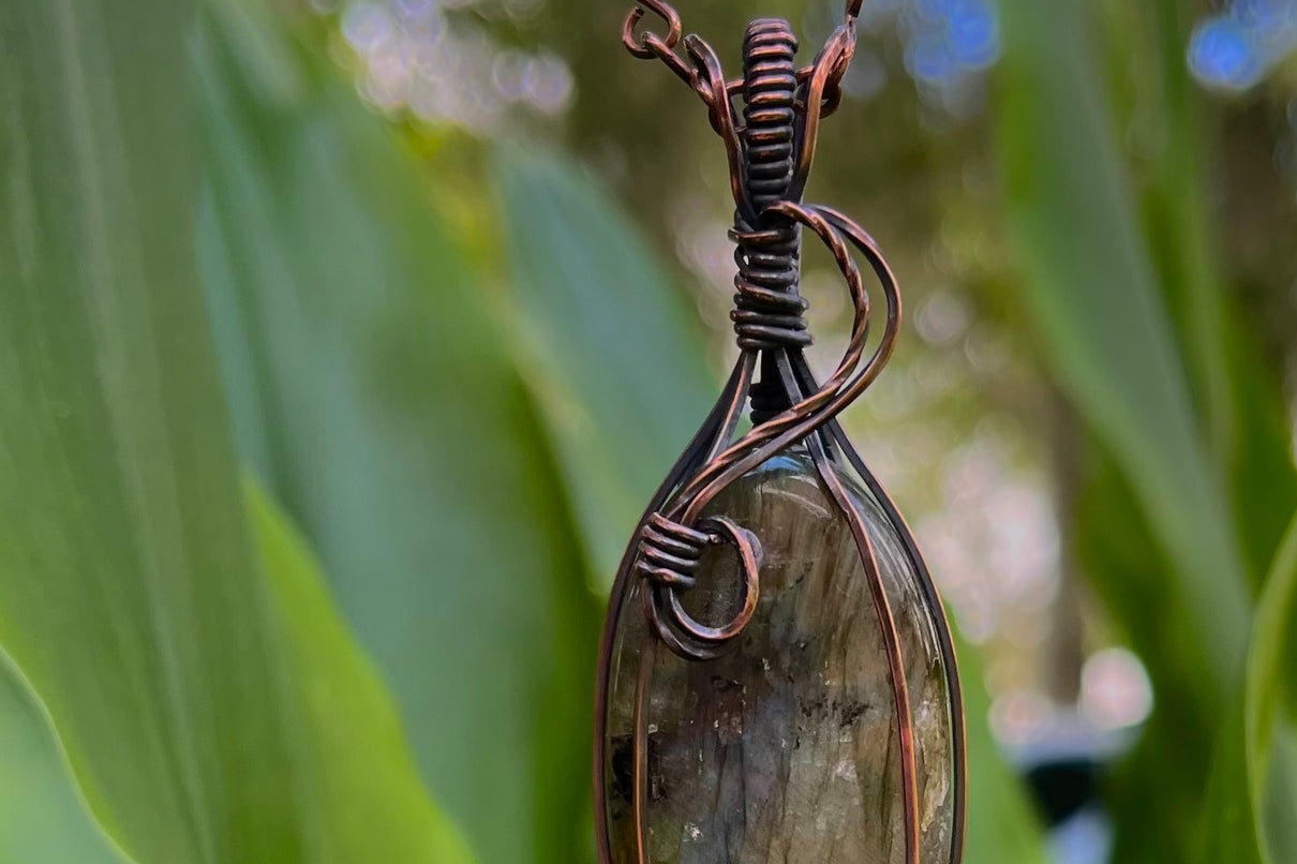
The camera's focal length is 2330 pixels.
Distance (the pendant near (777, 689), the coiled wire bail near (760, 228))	26 mm
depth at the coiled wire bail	129 mm
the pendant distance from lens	131 mm
